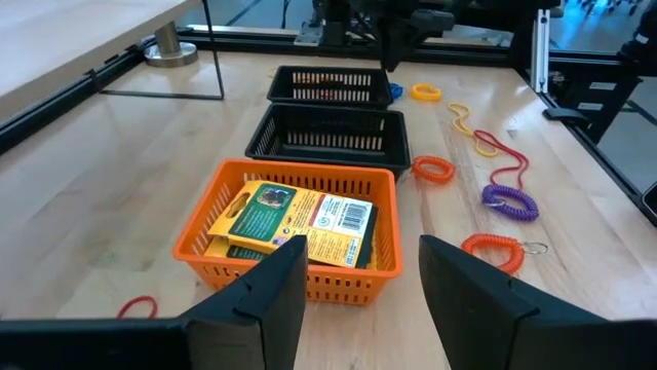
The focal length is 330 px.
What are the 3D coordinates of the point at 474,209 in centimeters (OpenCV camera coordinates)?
(14.7, 2.1, 33.8)

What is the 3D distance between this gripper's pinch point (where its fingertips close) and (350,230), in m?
0.14

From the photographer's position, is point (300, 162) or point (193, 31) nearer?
point (300, 162)

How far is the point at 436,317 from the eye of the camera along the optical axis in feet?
0.30

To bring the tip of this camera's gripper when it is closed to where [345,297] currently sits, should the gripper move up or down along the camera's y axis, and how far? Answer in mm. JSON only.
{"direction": "down", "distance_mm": 61}

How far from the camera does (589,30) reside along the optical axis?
3.26 meters

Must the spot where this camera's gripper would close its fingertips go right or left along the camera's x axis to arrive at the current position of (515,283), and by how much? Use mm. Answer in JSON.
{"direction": "right", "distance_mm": 30}

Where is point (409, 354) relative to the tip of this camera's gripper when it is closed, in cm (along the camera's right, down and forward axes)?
(4.3, 9.4, 11.7)

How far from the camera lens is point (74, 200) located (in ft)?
1.09

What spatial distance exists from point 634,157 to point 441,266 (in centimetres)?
252.1

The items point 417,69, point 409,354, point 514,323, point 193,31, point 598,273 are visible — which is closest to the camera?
point 514,323

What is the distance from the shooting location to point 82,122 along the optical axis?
0.45 meters

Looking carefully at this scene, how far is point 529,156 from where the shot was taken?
415 millimetres

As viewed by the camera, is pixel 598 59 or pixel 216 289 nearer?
pixel 216 289

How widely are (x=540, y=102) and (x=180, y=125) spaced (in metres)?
0.56

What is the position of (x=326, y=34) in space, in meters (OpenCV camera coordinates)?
(-0.008, -0.308, 0.662)

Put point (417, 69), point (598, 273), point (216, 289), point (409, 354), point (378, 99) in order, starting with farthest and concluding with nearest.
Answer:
point (417, 69), point (378, 99), point (598, 273), point (216, 289), point (409, 354)

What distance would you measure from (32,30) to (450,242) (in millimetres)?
410

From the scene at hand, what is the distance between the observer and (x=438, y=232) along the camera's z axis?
31.2cm

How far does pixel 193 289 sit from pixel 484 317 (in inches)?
9.58

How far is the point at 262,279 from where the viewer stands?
0.07m

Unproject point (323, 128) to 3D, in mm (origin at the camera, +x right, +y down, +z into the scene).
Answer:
(-8, -71, 399)

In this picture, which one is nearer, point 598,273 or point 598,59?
point 598,273

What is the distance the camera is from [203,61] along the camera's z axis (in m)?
0.64

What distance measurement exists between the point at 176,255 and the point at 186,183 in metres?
0.16

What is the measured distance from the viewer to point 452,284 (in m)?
0.08

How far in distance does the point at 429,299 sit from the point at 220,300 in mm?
61
